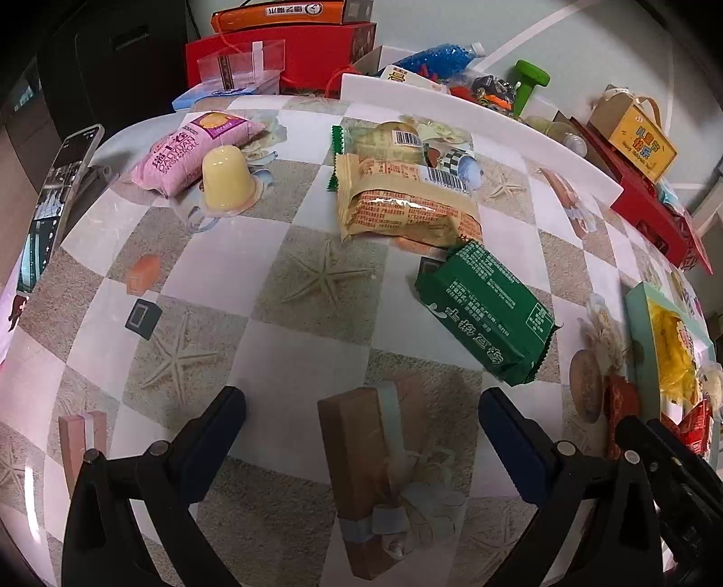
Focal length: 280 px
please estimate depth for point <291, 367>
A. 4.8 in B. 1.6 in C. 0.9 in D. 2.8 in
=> A
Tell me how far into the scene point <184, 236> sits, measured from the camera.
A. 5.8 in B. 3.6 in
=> A
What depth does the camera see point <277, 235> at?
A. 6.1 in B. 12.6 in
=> A
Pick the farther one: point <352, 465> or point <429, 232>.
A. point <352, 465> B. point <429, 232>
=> B
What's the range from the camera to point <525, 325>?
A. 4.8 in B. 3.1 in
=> A
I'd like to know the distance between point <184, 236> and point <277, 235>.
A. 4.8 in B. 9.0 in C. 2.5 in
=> C
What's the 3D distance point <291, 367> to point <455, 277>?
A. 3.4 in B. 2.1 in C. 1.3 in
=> A
